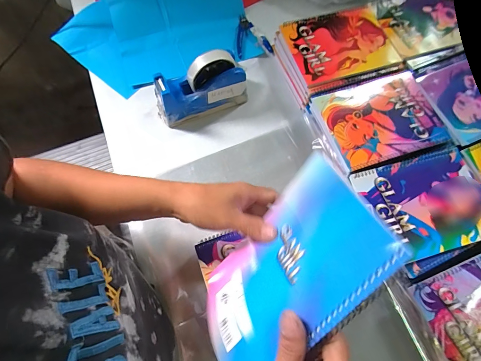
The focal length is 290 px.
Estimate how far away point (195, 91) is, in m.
0.477
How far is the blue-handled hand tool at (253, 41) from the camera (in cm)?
60.9
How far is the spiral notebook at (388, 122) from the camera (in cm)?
50.5
